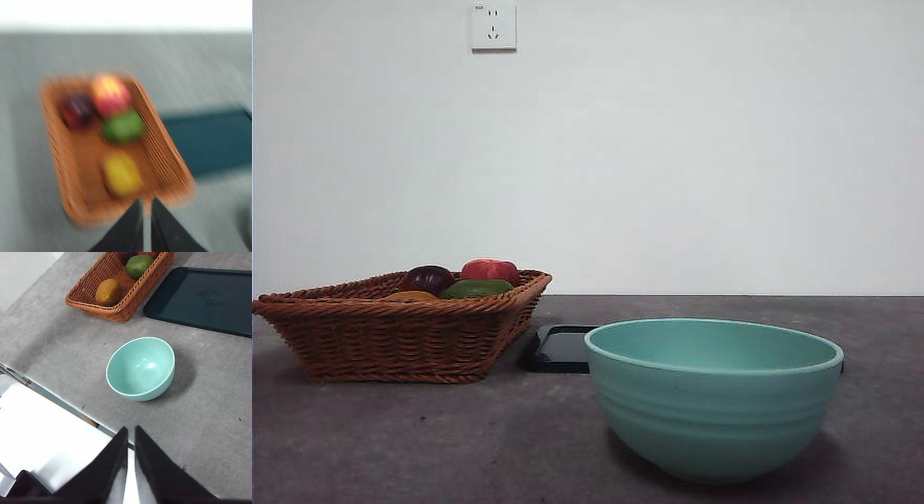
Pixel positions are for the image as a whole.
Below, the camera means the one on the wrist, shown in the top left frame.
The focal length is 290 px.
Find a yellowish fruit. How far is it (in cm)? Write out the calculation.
Location: (122, 174)
Edges: (113, 153), (129, 196)
Size in the image = sqrt((129 - 113)^2 + (196 - 153)^2) = 46 px
Physical size: about 7.1 cm
Distance = focal length * physical size / size in the image = 290 * 7.1 / 46 = 44.8 cm
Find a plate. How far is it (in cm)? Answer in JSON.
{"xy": [219, 140], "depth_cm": 60.6}
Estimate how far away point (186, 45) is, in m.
0.864
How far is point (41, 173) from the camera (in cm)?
47.8
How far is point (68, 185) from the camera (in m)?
0.403
